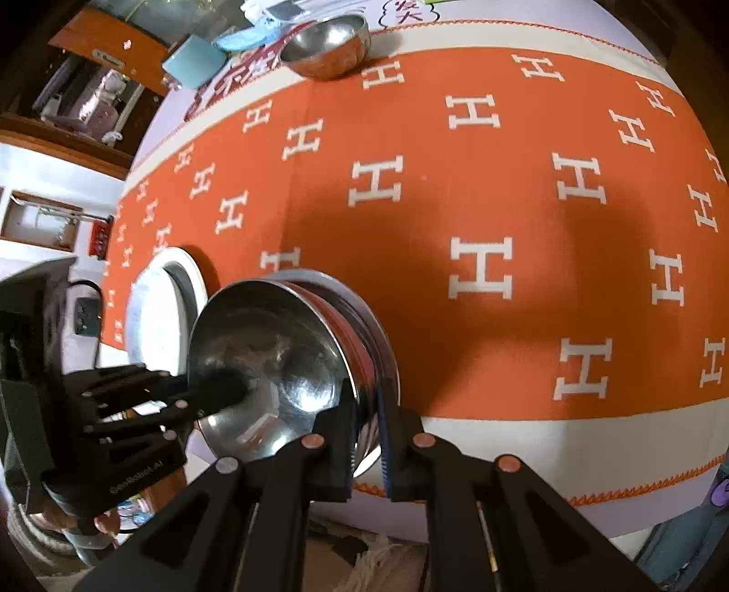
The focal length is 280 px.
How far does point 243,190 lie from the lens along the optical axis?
271 mm

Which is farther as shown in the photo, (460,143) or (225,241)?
(225,241)

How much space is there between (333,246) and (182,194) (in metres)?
0.296

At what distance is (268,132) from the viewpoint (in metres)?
0.268

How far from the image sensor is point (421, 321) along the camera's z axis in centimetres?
19.5

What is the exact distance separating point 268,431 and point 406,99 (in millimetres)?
299

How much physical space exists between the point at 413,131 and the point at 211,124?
0.350 meters

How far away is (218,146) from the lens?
11.97 inches

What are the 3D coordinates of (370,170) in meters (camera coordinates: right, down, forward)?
(0.004, -0.123, 0.216)

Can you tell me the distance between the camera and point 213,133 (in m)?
0.316

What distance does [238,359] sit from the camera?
15.9 cm

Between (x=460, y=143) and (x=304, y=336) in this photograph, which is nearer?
(x=304, y=336)

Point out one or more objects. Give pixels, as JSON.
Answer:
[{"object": "teal box", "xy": [193, 61]}, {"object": "lone steel bowl", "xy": [325, 46]}]

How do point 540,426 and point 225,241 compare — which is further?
point 225,241

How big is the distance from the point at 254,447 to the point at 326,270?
145mm

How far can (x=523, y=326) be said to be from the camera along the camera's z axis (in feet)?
0.553

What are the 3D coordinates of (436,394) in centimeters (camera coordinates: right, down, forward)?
(5.0, 5.7, 18.8)

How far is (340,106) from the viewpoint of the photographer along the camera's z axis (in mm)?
234
